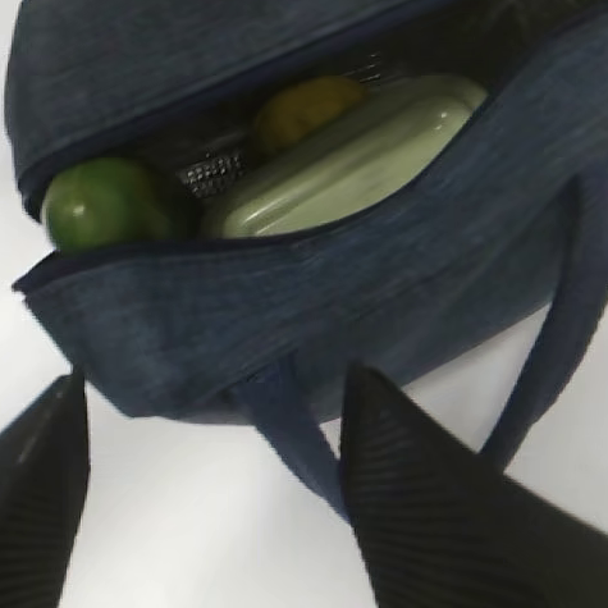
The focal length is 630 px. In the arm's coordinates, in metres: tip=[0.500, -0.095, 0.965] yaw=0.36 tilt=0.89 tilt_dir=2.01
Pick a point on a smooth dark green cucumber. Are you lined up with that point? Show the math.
Smooth dark green cucumber: pixel (104, 205)
Spot straight below the gripper: (247, 514)
Offset right in the image ≈ -0.034 m
Offset up in the image ≈ 0.072 m
Image right, in the arm's axes = (cos(yaw), sin(yaw)) = (cos(0.36), sin(0.36)) = (0.936, 0.352)
Image up, in the arm's axes = (-sin(yaw), cos(yaw)) = (-0.352, 0.936)
Move = offset right · image right + offset up · image up = -0.034 · (0.936, 0.352) + 0.072 · (-0.352, 0.936) = (-0.057, 0.055) m
New position = tip + move = (0.500, -0.095) + (-0.057, 0.055) = (0.443, -0.040) m
Length of the move = √((-0.057)² + 0.055²) = 0.079 m
Lined up (within 0.02 m)? 0.079 ≥ 0.02, so no
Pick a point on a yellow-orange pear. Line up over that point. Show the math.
Yellow-orange pear: pixel (306, 109)
Spot straight below the gripper: (247, 514)
Offset right in the image ≈ 0.039 m
Offset up in the image ≈ 0.188 m
Image right, in the arm's axes = (cos(yaw), sin(yaw)) = (cos(0.36), sin(0.36)) = (0.936, 0.352)
Image up, in the arm's axes = (-sin(yaw), cos(yaw)) = (-0.352, 0.936)
Move = offset right · image right + offset up · image up = 0.039 · (0.936, 0.352) + 0.188 · (-0.352, 0.936) = (-0.030, 0.190) m
New position = tip + move = (0.500, -0.095) + (-0.030, 0.190) = (0.470, 0.095) m
Length of the move = √((-0.030)² + 0.190²) = 0.192 m
Lined up before moving (within 0.02 m)? 0.192 ≥ 0.02, so no
